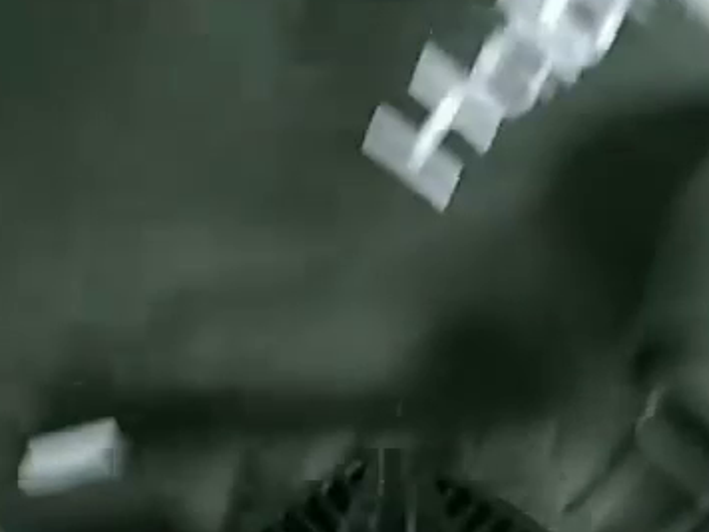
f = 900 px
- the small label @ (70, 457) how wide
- about 1.2 centimeters
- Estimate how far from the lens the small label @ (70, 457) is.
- about 18.4 centimeters
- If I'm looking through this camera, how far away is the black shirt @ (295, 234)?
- about 17.7 centimeters
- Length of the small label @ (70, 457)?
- about 2.2 centimeters
